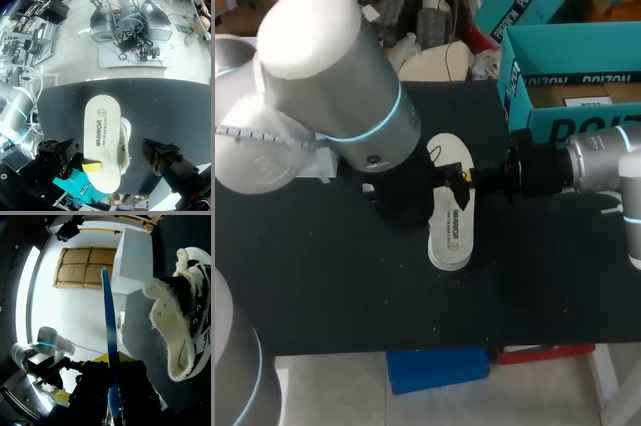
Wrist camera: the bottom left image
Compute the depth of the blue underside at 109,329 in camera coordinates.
About 7.9 cm.

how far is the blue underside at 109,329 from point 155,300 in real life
About 29.1 cm.

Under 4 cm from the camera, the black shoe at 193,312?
No.

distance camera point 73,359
About 159.3 cm.

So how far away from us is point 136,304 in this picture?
About 48.9 cm.

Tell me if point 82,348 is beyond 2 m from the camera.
No.

